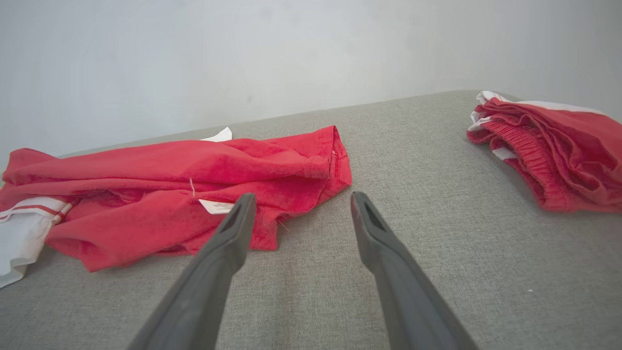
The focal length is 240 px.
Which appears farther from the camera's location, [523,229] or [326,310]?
[523,229]

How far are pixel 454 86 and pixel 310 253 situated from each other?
581mm

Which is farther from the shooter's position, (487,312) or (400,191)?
(400,191)

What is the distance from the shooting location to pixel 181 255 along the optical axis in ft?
0.624

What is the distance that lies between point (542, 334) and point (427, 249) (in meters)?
0.075

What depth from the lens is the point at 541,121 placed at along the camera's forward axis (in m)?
0.179

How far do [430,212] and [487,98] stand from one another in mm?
149

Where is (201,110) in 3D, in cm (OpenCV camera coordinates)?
(-26.7, -20.1, 57.3)

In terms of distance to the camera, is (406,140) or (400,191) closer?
(400,191)

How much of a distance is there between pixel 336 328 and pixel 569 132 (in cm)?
21.4

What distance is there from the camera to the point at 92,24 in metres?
0.459

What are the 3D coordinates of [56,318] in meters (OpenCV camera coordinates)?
(-0.192, 0.095, 0.165)

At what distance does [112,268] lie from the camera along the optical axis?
190mm

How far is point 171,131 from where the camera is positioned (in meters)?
0.602

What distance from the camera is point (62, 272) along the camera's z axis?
193mm

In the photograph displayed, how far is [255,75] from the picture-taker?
0.531 meters

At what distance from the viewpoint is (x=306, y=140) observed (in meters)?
0.275
